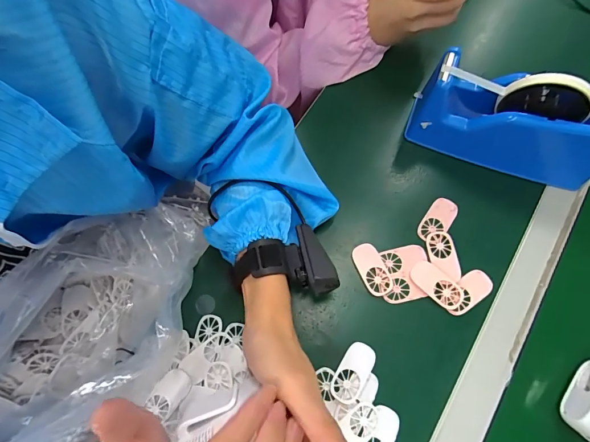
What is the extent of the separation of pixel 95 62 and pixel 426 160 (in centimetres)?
36.1

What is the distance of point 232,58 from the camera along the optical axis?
33.9 cm

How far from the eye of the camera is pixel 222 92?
12.31 inches

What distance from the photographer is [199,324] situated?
14.29 inches

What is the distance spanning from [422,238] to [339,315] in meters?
0.128

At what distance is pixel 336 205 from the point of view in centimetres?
37.5

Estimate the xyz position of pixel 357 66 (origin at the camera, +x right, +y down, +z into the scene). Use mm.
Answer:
(83, -205, 452)

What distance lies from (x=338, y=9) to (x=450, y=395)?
45.5 cm

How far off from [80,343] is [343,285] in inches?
11.16

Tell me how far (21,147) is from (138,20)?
107mm

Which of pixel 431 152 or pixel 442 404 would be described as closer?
pixel 442 404

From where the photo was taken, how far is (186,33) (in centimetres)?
26.6

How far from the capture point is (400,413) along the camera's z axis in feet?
1.084

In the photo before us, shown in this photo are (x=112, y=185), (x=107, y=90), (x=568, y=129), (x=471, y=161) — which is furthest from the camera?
(x=471, y=161)

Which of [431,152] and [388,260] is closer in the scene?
[388,260]

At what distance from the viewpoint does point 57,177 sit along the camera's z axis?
23.3cm

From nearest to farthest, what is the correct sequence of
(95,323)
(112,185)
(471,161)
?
(112,185) → (95,323) → (471,161)

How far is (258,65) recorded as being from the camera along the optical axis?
36.5 cm

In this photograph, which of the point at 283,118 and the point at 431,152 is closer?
the point at 283,118

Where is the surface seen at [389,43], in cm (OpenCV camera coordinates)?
(12.2, -23.1, 44.2)

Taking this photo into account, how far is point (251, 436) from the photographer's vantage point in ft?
0.628

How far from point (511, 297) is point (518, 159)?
15.1 cm

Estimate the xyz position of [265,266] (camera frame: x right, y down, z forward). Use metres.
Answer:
(-0.026, 0.039, 0.296)
